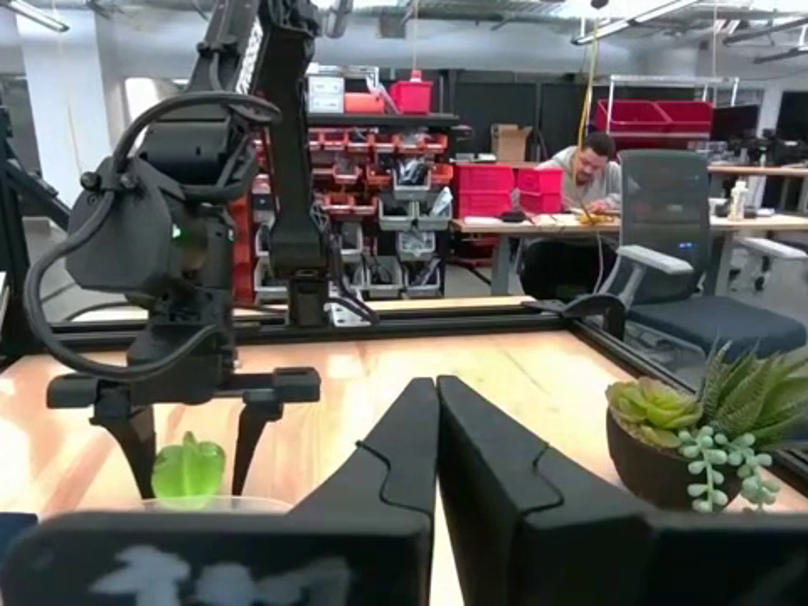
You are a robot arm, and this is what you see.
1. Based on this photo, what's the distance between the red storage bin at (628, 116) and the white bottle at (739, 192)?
129 centimetres
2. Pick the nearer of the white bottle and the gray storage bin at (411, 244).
the gray storage bin
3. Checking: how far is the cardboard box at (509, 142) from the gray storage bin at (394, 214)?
183 centimetres
